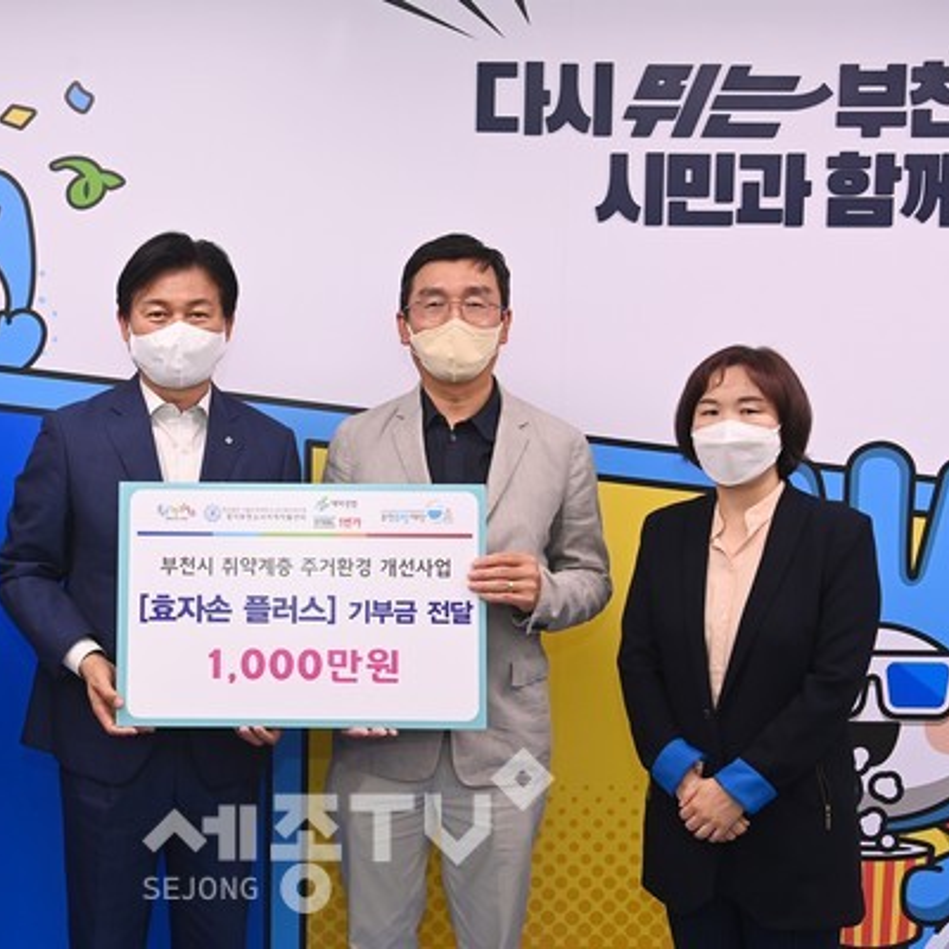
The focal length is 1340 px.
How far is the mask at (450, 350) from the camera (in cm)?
217.0
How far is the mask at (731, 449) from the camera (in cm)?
213.0
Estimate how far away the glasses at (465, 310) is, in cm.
219.0
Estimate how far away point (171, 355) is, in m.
2.115
